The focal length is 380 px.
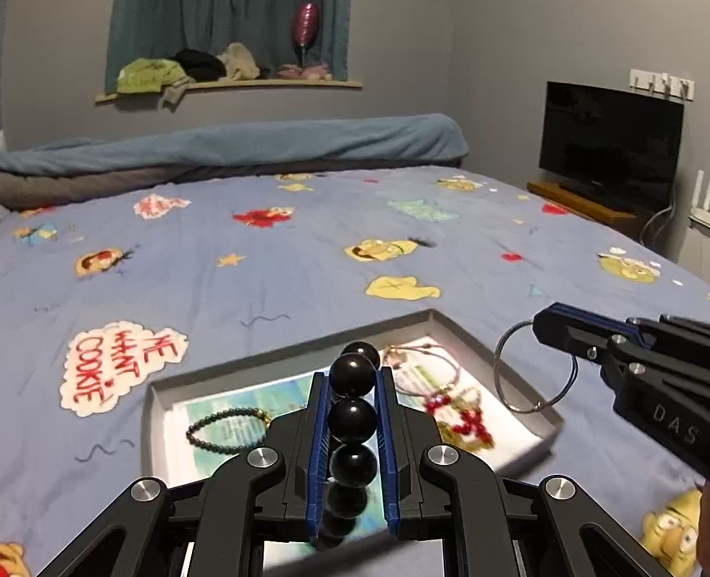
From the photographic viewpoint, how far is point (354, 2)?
75.20 inches

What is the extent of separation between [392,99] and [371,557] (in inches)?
100.83

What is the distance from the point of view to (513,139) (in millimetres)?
1953

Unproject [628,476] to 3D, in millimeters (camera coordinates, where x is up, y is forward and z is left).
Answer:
(-152, 224, -220)

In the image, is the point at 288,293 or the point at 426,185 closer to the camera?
the point at 288,293

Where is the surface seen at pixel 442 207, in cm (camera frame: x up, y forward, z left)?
(18.3, 84.4, -19.8)

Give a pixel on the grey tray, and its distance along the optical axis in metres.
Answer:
(475,349), 0.347 metres

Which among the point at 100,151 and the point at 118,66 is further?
the point at 118,66

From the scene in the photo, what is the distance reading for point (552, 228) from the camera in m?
0.745

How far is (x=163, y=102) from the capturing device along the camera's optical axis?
1796 millimetres

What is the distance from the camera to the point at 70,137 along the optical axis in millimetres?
1628

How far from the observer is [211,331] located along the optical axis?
413 millimetres

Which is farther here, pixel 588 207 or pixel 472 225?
pixel 588 207

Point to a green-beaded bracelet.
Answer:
(228, 426)

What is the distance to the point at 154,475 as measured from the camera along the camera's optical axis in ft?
0.740

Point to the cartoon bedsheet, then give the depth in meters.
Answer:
(230, 276), 0.533 meters

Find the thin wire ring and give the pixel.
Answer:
(533,368)

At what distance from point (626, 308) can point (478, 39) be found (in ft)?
7.428

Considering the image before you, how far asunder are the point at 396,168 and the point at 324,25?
5.441 ft

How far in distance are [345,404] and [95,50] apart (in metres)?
2.406

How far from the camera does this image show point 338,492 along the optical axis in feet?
0.378
